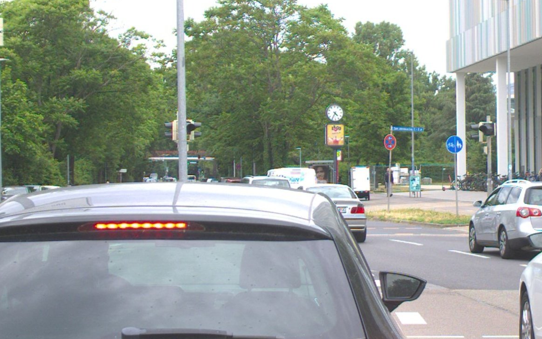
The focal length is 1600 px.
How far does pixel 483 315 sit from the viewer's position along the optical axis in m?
17.3

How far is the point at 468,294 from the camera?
20.1 metres

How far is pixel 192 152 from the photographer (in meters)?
42.1

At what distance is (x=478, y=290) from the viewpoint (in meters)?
21.0

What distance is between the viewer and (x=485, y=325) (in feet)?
52.7

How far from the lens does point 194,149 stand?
46.4 meters
